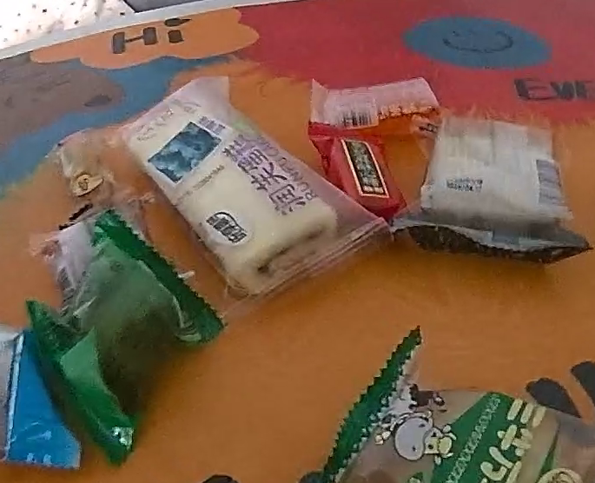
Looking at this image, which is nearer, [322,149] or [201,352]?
[201,352]

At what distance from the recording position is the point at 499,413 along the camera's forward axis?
0.15 meters

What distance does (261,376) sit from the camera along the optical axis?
0.652 ft

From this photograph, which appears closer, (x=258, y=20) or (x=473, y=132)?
(x=473, y=132)

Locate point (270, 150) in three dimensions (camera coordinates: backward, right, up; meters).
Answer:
(-0.234, -0.010, 0.033)

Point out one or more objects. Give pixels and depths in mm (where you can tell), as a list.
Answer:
- clear biscuit pack (495, 181)
- red bar (365, 168): 249 mm
- orange cartoon table (300, 355): 204 mm
- white roll cake (234, 186): 229 mm

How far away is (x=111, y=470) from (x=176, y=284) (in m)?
0.06

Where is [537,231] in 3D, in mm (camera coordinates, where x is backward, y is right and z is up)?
(-217, 84, 5)

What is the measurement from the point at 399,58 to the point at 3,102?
0.804ft

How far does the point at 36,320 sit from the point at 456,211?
0.467ft

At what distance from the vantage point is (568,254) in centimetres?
21.8

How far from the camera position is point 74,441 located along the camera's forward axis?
0.17 m

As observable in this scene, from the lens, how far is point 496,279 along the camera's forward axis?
224 millimetres

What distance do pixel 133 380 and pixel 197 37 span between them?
0.948 feet

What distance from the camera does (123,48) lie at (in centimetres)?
41.4

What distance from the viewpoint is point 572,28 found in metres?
0.42

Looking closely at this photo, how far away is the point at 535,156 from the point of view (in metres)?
0.23

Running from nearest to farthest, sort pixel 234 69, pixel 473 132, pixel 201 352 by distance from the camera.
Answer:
pixel 201 352, pixel 473 132, pixel 234 69
